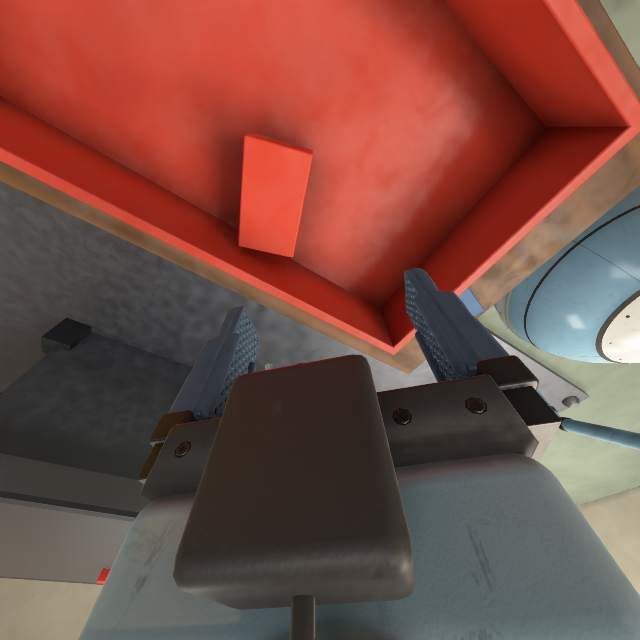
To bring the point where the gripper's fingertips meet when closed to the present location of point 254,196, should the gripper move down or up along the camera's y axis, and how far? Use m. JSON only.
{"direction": "up", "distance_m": 0.110}

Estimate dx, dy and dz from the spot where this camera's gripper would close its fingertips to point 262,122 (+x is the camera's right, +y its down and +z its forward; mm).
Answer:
(-60, -186, 93)

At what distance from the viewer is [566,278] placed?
2.092ft

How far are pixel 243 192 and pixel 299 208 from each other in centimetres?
5.4

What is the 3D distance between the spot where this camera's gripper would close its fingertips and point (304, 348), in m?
1.400

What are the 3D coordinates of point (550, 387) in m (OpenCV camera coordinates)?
(1.617, 0.473, 1.804)

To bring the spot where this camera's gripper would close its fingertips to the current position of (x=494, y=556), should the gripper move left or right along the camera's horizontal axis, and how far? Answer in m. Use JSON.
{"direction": "right", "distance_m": 0.024}

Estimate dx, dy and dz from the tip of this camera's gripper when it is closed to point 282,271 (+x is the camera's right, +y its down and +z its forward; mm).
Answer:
(-47, -49, 141)

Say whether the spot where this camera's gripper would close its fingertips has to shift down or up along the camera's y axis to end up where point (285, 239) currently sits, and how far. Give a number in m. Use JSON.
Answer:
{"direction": "up", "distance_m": 0.077}

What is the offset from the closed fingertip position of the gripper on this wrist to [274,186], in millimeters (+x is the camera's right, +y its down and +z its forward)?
(-46, -117, 82)

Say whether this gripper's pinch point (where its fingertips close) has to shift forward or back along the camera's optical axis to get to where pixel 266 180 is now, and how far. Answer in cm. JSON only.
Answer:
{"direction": "forward", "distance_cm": 7.9}

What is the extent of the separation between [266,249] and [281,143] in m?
0.098

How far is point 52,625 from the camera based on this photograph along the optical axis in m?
4.452

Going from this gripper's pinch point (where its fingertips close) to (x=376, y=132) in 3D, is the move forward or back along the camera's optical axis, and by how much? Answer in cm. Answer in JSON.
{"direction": "forward", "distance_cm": 10.0}

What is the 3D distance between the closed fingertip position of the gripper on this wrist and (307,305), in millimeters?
123

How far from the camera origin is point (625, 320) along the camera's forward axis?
1.938 ft

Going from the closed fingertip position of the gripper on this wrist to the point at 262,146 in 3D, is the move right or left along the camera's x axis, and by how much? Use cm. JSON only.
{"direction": "left", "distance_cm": 5.3}

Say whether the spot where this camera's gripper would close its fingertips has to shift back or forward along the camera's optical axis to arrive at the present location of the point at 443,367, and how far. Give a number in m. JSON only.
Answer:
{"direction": "back", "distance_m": 0.049}

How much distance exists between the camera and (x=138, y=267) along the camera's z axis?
1.214 m

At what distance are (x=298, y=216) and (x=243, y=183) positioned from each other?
0.189 feet
